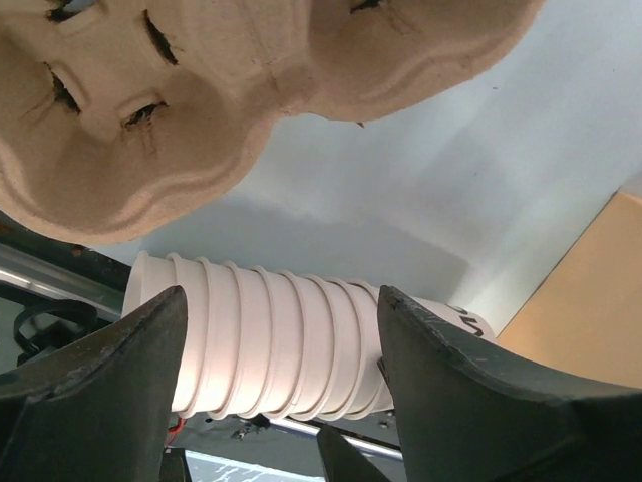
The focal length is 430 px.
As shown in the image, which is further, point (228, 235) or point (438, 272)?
point (438, 272)

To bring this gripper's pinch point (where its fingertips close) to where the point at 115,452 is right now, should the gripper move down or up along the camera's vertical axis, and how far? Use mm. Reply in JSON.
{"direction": "down", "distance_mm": 25}

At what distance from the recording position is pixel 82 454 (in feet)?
0.229

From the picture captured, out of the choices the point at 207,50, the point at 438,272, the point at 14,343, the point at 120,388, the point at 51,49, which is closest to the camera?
the point at 120,388

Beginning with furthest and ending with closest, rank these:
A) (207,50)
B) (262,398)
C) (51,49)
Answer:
(262,398)
(51,49)
(207,50)

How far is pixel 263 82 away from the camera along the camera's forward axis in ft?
0.499

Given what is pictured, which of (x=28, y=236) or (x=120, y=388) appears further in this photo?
(x=28, y=236)

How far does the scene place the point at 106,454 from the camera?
0.260ft

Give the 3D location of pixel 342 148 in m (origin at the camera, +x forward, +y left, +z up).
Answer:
(0.251, -0.012, 0.054)

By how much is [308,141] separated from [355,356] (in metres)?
0.124

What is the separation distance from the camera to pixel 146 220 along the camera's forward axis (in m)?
0.162

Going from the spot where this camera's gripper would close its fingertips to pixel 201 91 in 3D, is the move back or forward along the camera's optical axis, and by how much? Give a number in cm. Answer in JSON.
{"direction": "forward", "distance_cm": 2.3}

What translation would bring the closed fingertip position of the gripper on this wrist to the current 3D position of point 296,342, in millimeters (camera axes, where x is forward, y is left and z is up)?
(84, 0, -37)

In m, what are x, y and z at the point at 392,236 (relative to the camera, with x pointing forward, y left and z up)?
(0.301, -0.048, 0.003)

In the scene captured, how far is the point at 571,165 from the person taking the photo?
309 millimetres

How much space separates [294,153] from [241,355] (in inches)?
4.50

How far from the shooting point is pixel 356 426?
43.4 centimetres

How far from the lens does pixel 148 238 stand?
0.815ft

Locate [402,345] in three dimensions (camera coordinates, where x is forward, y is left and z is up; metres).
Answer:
(0.119, -0.022, -0.028)

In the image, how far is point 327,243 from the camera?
0.948ft

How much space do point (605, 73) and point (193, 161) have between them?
25.5 cm

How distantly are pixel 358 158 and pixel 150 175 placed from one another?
0.133 metres

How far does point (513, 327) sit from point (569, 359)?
64mm

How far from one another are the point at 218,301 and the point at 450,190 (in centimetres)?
16.8

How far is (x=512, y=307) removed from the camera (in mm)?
388

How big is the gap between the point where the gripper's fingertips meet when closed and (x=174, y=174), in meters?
0.061

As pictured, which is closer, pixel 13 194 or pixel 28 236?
pixel 13 194
